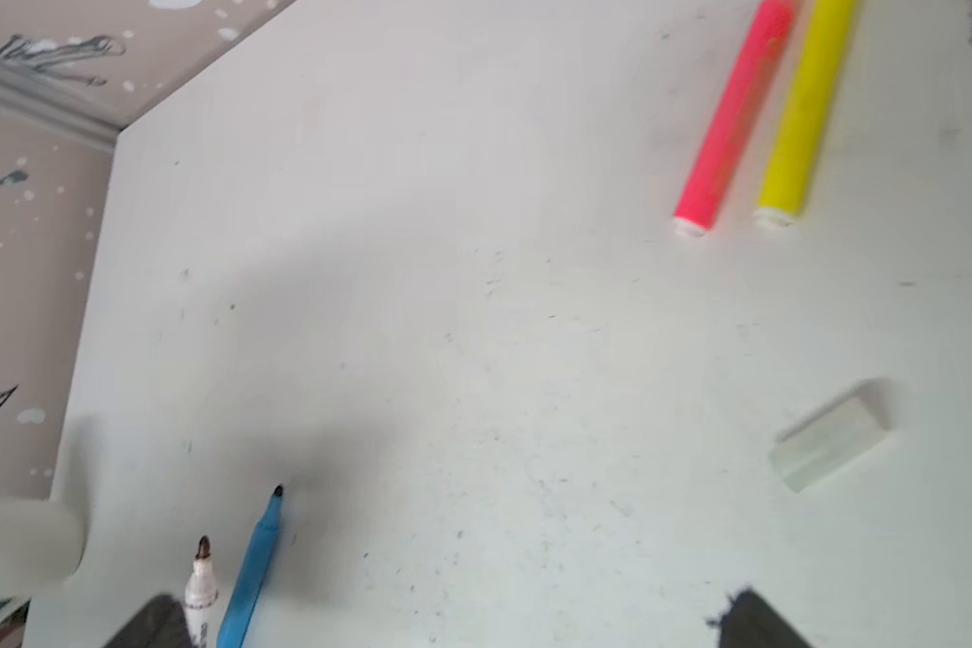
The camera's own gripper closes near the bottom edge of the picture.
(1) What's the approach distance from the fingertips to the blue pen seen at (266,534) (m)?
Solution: I'd say 0.237 metres.
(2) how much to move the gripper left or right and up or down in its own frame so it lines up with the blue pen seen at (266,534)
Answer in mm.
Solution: Move the gripper 122 millimetres to the left and 249 millimetres down.
